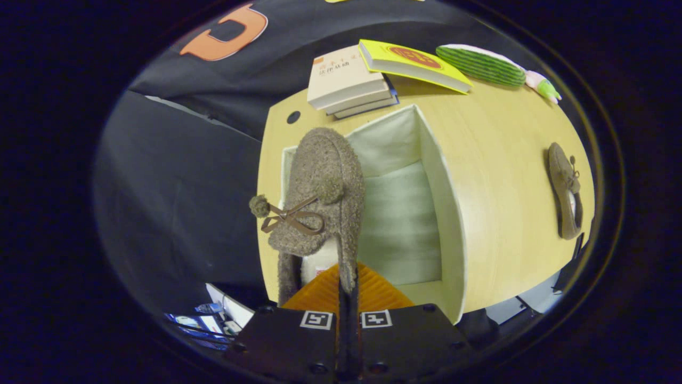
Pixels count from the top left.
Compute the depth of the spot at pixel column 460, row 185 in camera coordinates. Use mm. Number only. 273
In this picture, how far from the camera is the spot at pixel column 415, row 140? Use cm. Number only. 22.3
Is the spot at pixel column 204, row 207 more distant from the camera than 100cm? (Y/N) N
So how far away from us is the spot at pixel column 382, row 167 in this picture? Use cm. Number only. 29.6
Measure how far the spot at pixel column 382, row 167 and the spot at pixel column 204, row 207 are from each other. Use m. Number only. 0.758
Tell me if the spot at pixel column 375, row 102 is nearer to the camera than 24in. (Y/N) Y
